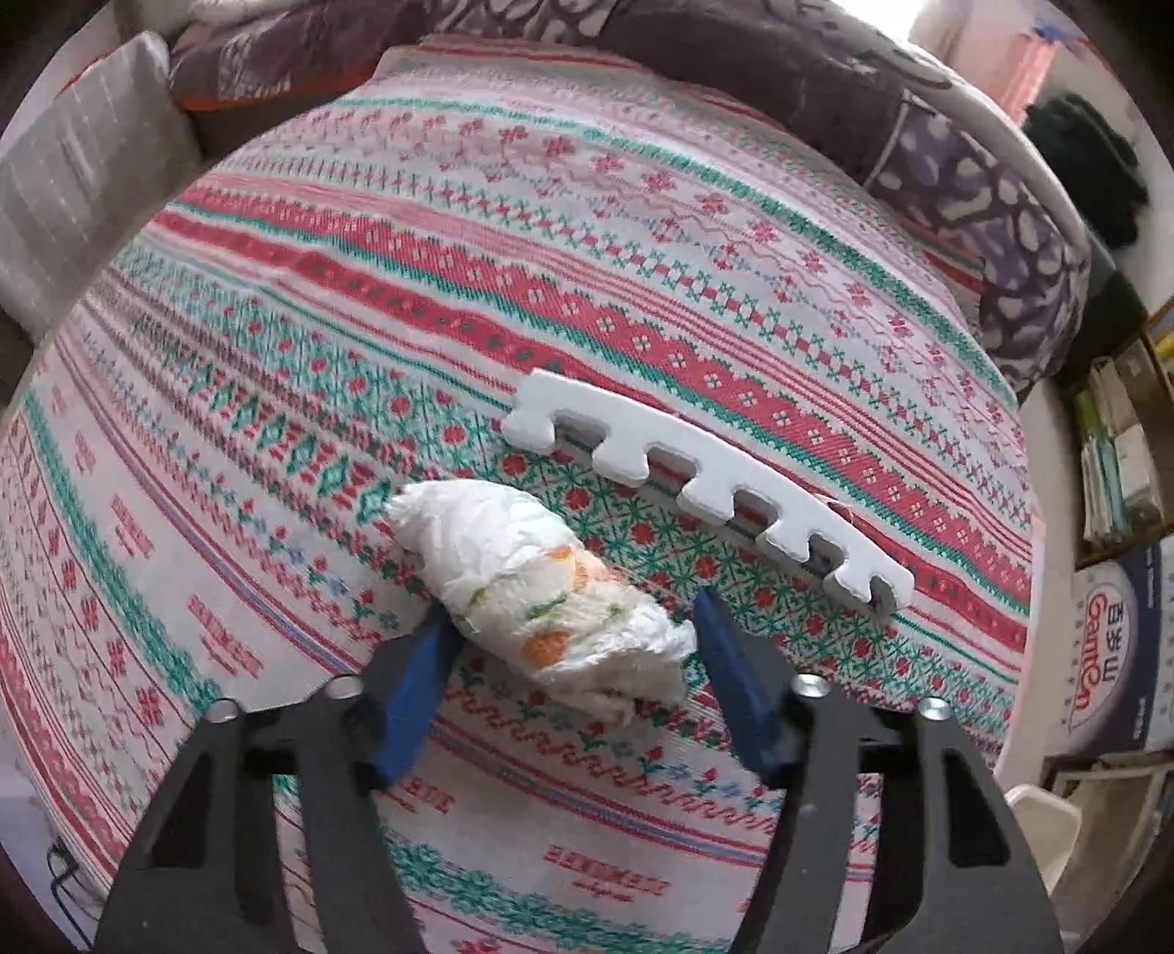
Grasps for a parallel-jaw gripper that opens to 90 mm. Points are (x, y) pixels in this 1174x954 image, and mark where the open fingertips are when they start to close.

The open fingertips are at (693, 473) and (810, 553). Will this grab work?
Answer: No

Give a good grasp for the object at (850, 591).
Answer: [[710, 571], [753, 443]]

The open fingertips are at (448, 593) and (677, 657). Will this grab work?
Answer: No

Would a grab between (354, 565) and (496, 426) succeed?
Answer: No

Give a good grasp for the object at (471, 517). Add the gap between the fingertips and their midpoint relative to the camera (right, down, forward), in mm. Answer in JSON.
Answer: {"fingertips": [[454, 675], [601, 520]], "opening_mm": 58, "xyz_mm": [-13, 29, 116]}

